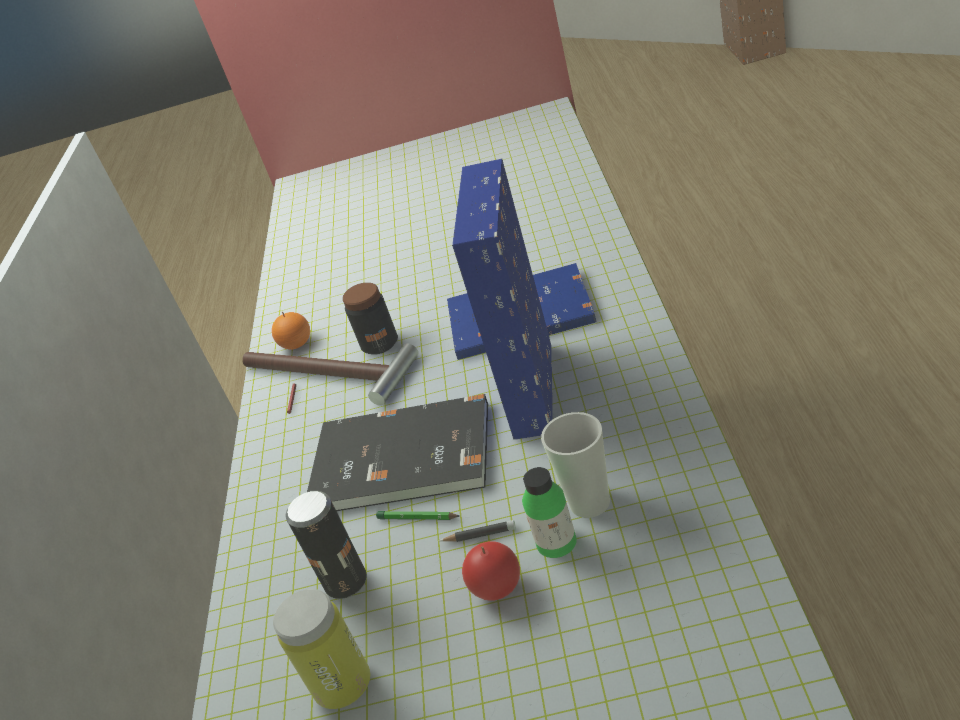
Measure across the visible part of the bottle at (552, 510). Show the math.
Real size ≈ 4.6 cm
Opposite edges: (527, 518), (567, 506)
Size in the image = √((567 − 527)² + (518 − 506)²) = 42 px
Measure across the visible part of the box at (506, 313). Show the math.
Real size ≈ 35.6 cm
Opposite edges: (467, 166), (538, 435)
Size in the image = √((538 − 467)² + (435 − 166)²) = 278 px
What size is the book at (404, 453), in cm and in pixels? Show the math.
Real size ≈ 24.0 cm
Opposite edges: (312, 468), (486, 440)
Size in the image = √((486 − 312)² + (468 − 440)²) = 176 px
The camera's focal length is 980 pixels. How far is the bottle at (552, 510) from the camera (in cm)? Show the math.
Distance = focal length × real size ÷ size in the image = 980 × 4.6 ÷ 42 = 107.3 cm
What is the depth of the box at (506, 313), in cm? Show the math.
Distance = focal length × real size ÷ size in the image = 980 × 35.6 ÷ 278 = 125.5 cm
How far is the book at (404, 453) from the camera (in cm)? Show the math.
Distance = focal length × real size ÷ size in the image = 980 × 24.0 ÷ 176 = 133.6 cm
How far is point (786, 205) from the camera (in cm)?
323.9
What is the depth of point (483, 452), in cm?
127.0
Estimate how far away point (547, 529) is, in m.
1.085
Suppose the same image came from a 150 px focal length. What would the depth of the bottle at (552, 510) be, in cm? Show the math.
Distance = focal length × real size ÷ size in the image = 150 × 4.6 ÷ 42 = 16.4 cm
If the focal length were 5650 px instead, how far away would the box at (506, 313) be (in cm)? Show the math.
Distance = focal length × real size ÷ size in the image = 5650 × 35.6 ÷ 278 = 723.5 cm
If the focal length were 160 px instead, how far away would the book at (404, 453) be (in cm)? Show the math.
Distance = focal length × real size ÷ size in the image = 160 × 24.0 ÷ 176 = 21.8 cm
